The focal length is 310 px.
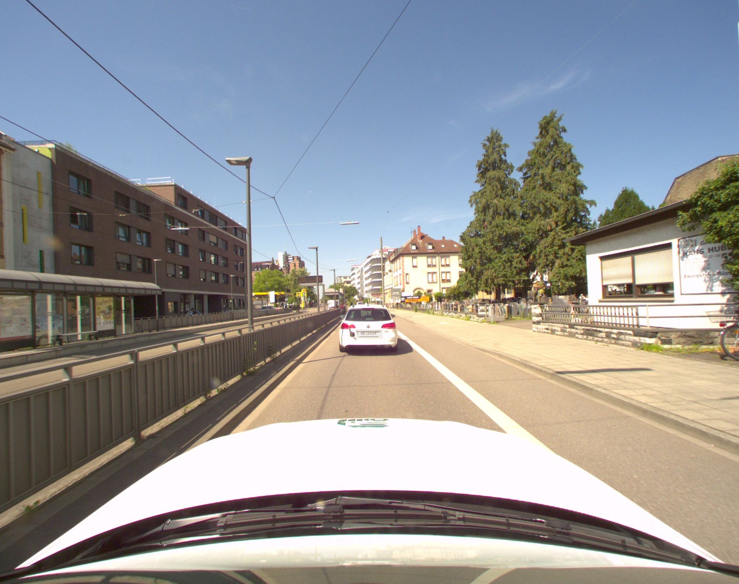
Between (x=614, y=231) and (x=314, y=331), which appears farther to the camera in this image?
(x=314, y=331)

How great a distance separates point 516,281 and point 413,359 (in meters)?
21.9

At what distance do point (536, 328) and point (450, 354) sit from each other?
219 inches

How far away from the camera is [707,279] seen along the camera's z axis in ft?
25.5

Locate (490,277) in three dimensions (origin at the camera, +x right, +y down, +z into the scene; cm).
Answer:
(958, -115, 2549)

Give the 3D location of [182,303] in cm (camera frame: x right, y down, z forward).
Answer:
(-2820, 182, 4612)

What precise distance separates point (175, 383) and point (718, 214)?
36.7ft

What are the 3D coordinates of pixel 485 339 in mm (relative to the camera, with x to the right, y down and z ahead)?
(4080, 1671, 11196)

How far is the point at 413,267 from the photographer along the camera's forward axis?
6637cm

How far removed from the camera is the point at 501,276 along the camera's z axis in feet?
84.7

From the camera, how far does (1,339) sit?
1115 centimetres

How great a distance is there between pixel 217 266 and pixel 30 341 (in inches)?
1570

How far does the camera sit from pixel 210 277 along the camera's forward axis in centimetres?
4758

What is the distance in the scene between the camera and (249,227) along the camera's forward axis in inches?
275

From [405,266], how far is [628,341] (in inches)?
2300

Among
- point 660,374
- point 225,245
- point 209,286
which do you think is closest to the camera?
point 660,374

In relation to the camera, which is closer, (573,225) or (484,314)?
(484,314)

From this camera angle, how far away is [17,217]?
68.3 ft

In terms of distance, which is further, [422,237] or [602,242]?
[422,237]

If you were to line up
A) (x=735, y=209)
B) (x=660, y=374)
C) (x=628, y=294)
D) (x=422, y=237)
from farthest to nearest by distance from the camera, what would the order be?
(x=422, y=237) → (x=628, y=294) → (x=735, y=209) → (x=660, y=374)

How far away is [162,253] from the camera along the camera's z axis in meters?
35.9

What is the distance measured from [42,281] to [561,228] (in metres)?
32.4

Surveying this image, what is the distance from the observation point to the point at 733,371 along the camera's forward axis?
5496 mm
